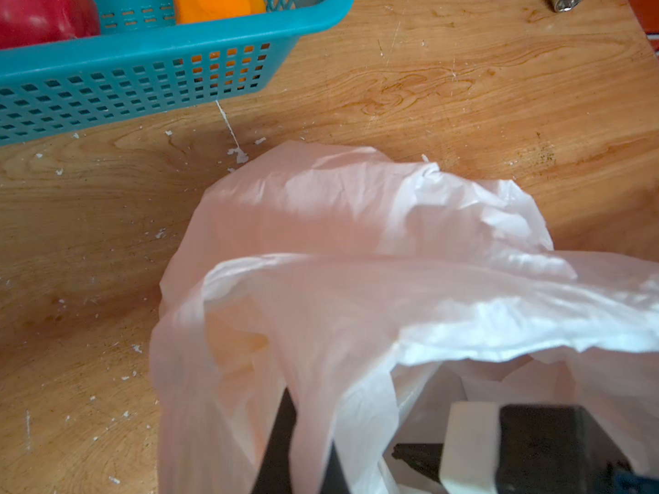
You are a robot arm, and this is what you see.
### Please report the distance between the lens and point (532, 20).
37.0 cm

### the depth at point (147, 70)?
15.8 cm

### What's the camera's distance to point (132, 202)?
21.1 cm

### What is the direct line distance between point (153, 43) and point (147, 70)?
3.7 cm

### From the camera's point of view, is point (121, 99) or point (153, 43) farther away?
point (121, 99)

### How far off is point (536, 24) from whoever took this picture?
37.1 cm

